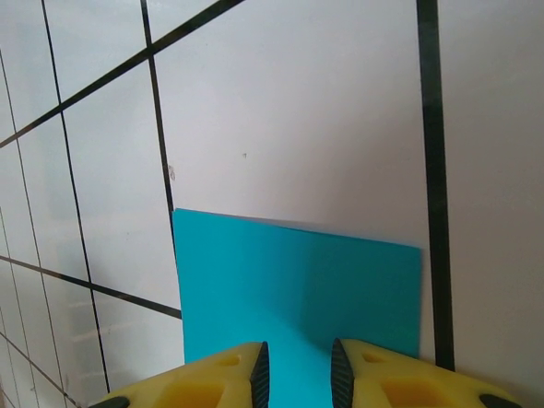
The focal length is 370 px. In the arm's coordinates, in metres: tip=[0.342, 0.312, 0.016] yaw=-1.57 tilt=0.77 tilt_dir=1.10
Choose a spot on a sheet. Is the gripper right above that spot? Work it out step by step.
Sheet: at (295, 285)
Spot straight below the gripper: (319, 349)
Gap right in the picture ≈ -0.008 m
Gap up in the picture ≈ 0.016 m
Picture right, in the arm's axes = (cos(yaw), sin(yaw)) = (cos(-1.57), sin(-1.57)) = (0.001, -1.000)
Picture up, in the arm's axes = (-sin(yaw), cos(yaw)) = (1.000, 0.001)
Move = gap right × picture right + gap up × picture up = -0.008 × (0.001, -1.000) + 0.016 × (1.000, 0.001) = (0.016, 0.008) m
New position = tip + move = (0.342, 0.312) + (0.016, 0.008) = (0.358, 0.320) m
Distance to move = √(0.016² + 0.008²) = 0.018 m
Lined up (within 0.02 m)? 0.018 < 0.02, so yes
